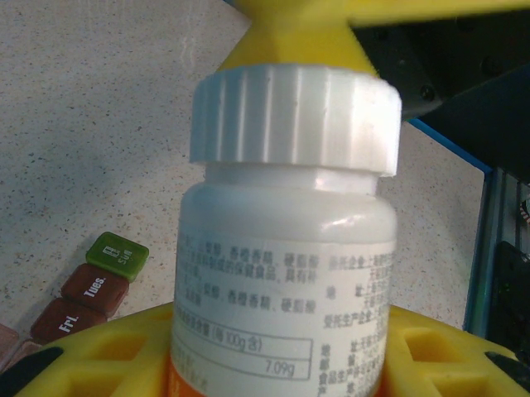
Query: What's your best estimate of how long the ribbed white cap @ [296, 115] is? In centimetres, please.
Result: 3.6 centimetres
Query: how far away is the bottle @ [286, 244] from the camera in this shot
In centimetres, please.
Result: 4.7 centimetres
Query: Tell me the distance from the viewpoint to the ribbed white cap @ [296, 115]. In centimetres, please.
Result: 4.7 centimetres
